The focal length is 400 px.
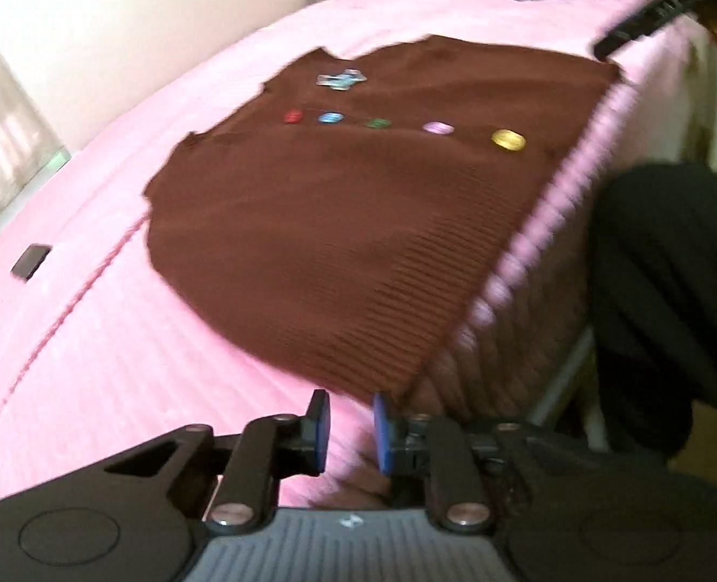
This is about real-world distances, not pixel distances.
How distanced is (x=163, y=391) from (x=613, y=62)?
19.90 inches

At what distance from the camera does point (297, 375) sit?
0.701 ft

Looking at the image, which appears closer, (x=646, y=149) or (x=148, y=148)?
(x=646, y=149)

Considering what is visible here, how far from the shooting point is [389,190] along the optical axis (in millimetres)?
277

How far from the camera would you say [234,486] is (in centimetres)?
6.7

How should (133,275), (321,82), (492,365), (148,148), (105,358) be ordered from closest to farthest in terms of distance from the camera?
(492,365) → (105,358) → (133,275) → (321,82) → (148,148)

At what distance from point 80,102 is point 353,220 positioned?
1.347 m

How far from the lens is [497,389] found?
24.9 centimetres

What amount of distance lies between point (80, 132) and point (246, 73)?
2.588 feet

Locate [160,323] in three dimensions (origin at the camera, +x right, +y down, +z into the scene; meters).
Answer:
(-0.157, 0.026, 0.288)

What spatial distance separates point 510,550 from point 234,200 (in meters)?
0.355

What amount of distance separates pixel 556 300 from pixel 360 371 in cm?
16.3

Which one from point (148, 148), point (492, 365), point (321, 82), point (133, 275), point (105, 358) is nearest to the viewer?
point (492, 365)

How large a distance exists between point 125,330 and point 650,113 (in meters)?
0.589

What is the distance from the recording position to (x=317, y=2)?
1375mm

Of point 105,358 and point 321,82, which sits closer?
point 105,358

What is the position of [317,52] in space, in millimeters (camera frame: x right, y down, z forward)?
(-64, -384, 555)

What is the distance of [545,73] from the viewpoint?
325 millimetres

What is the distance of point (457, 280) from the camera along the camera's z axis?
21.5 centimetres

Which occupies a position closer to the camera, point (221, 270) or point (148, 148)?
point (221, 270)

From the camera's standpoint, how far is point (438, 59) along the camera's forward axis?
41.5 cm

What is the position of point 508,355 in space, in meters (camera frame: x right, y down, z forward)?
(0.098, 0.041, 0.242)

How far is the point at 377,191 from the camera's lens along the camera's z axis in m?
0.280
